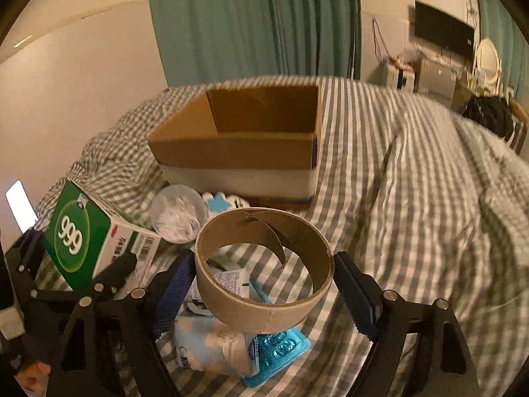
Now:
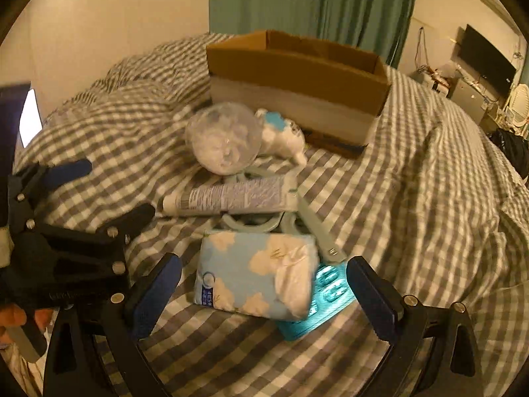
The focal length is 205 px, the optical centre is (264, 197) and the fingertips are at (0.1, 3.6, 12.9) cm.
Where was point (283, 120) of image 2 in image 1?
[227, 200]
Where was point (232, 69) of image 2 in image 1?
[174, 159]
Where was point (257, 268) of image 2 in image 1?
[210, 343]
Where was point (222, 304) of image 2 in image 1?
[195, 367]
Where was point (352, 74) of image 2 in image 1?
[280, 140]
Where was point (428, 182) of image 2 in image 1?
[385, 213]
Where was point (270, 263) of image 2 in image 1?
[218, 340]
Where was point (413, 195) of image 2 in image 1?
[366, 238]
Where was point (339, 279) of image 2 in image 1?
[287, 337]
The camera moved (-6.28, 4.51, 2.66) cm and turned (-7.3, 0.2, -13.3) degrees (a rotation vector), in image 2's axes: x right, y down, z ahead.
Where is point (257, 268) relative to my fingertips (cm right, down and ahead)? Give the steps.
In image 1: (210, 343)
Lens distortion: too large to triangulate
Depth by eye: about 11.3 cm
Right of the camera: about -0.4 cm
Down from the camera: about 4.1 cm
From the fingertips = (right, down, depth) - fingertips = (-0.4, 4.1, 11.3) - (0.1, 3.6, 12.9) = (-0.5, 0.5, -1.6) cm
Would closing now pinch that exact spot? yes
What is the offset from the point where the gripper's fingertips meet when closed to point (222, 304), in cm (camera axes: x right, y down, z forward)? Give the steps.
In image 1: (195, 367)
Lens distortion: too large to triangulate
Depth by eye: about 10.9 cm
Right of the camera: about -2.5 cm
Down from the camera: about 6.4 cm
From the fingertips = (right, down, depth) - fingertips = (-2.5, 6.4, 10.9) - (0.1, 3.6, 12.9) = (-2.6, 2.8, -2.0) cm
Would closing now pinch that exact spot? no
